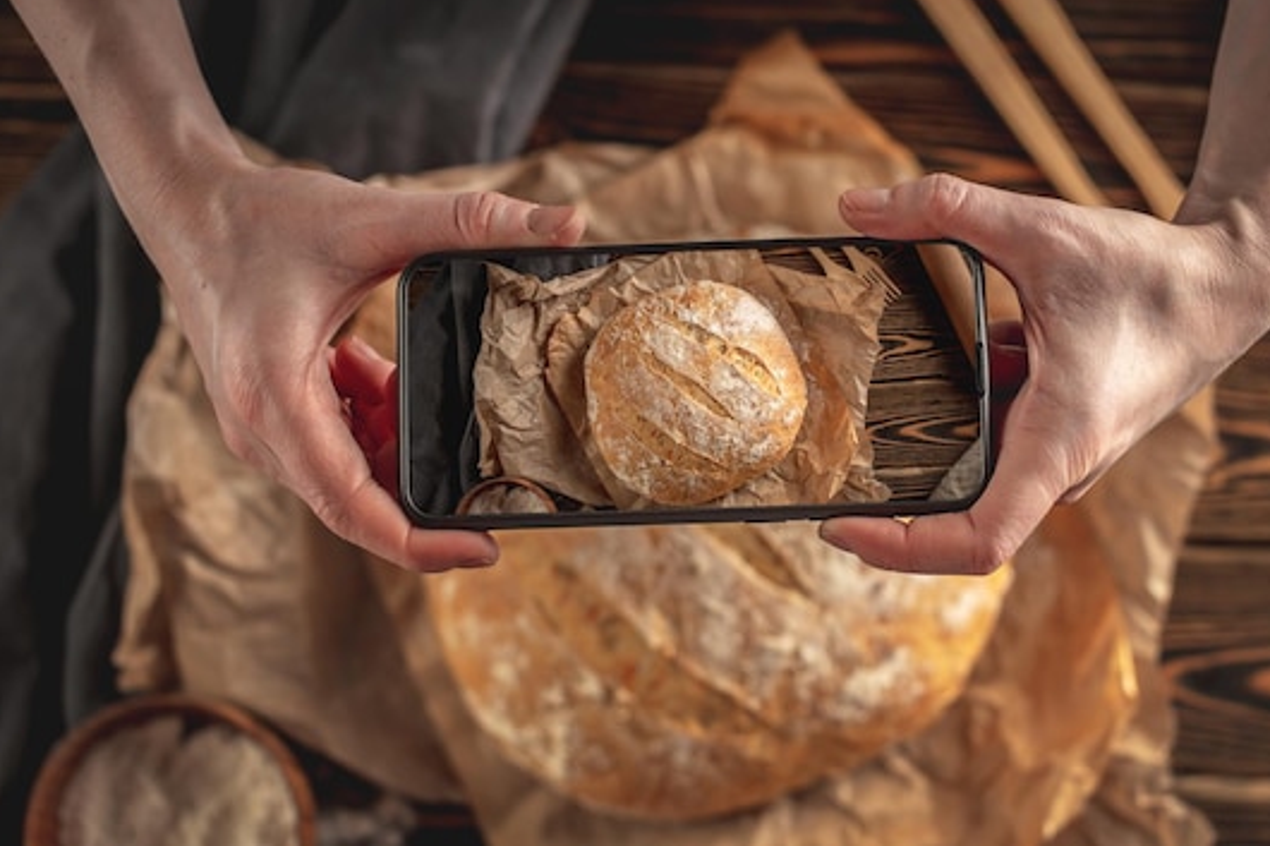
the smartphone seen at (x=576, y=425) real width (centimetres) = 7.7
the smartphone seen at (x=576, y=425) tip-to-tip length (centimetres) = 16.4
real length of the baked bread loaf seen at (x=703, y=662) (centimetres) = 19.8
